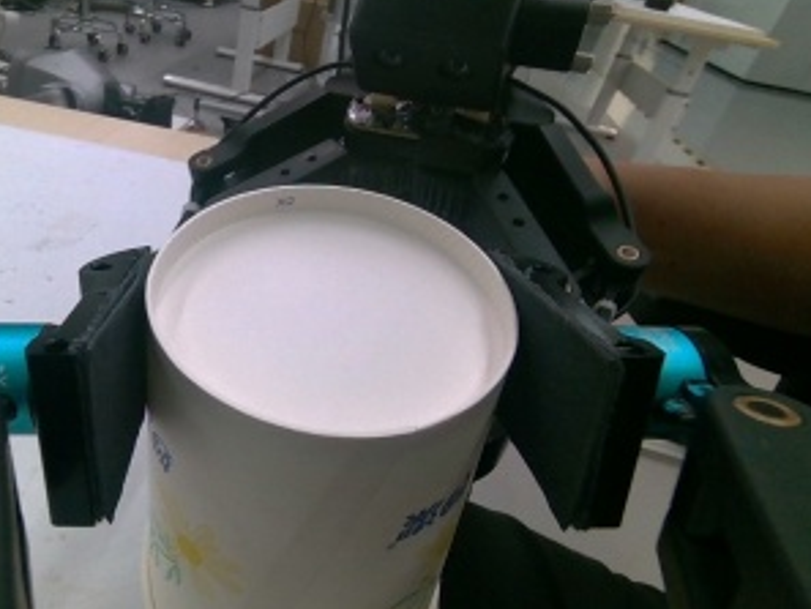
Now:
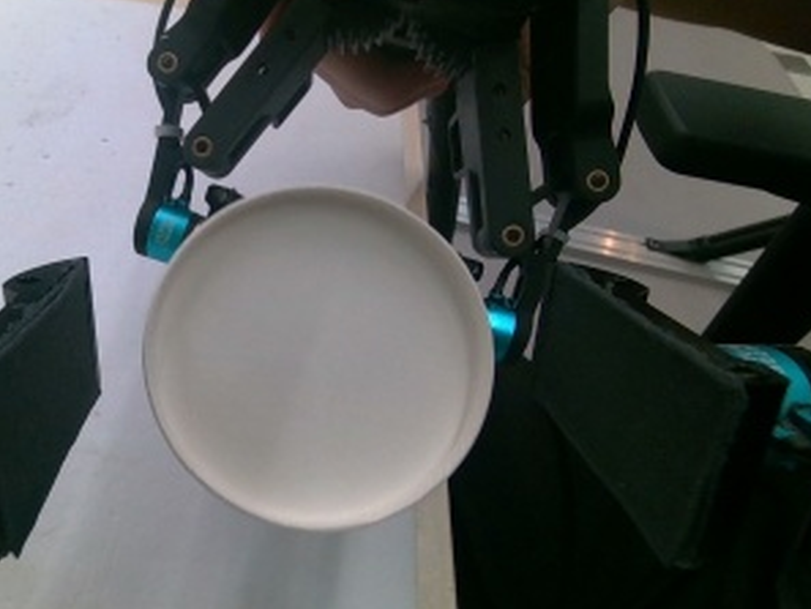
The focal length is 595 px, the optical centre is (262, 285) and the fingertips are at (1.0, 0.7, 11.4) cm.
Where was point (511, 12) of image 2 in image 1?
[494, 148]
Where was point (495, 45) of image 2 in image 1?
[490, 172]
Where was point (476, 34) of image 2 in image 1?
[469, 168]
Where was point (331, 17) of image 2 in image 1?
[346, 155]
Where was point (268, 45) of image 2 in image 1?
[290, 161]
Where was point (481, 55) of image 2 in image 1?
[482, 178]
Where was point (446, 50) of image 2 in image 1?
[445, 180]
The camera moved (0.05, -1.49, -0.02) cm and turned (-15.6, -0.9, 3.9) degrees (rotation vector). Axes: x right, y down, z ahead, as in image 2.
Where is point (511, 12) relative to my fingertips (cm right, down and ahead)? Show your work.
Match in image 1: (494, 148)
Lens distortion: small
Without the rotation = (494, 148) rotated by (15.6, 0.9, -3.9) degrees = (515, -59)
Shift in y = -59 - 12 = -71 px
Pixels from centre = -59 - 285 = -344 px
Depth = (focal length * move down - pixels from centre * move ahead) / shift = (595 * (-1.49) - (-344) * (-0.02)) / (-71) = (-886.55 - 6.88) / (-71) = -893.43 / (-71) = 12.6 cm
Right of the camera = (x - centre x) * depth / focal length = (511 - 262) * 12.6 / 595 = 5.3 cm
Down from the camera = (y - centre y) * depth / focal length = (12 - 285) * 12.6 / 595 = -5.8 cm
Offset = (right, down, depth) - fingertips = (5.3, -5.8, 12.6) - (1.0, 0.7, 11.4) = (4.3, -6.5, 1.2) cm
If I closed now, would that point be between the fingertips? no
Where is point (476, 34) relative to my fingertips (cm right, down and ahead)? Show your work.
Match in image 1: (469, 168)
Lens distortion: small
Without the rotation = (469, 168) rotated by (15.6, 0.9, -3.9) degrees = (486, -32)
Shift in y = -32 - 34 = -66 px
Pixels from centre = -32 - 285 = -317 px
Depth = (focal length * move down - pixels from centre * move ahead) / shift = (595 * (-1.49) - (-317) * (-0.02)) / (-66) = (-886.55 - 6.34) / (-66) = -892.89 / (-66) = 13.5 cm
Right of the camera = (x - centre x) * depth / focal length = (476 - 262) * 13.5 / 595 = 4.9 cm
Down from the camera = (y - centre y) * depth / focal length = (34 - 285) * 13.5 / 595 = -5.7 cm
Offset = (right, down, depth) - fingertips = (4.9, -5.7, 13.5) - (1.0, 0.7, 11.4) = (3.9, -6.4, 2.1) cm
If I closed now, would that point be between the fingertips? no
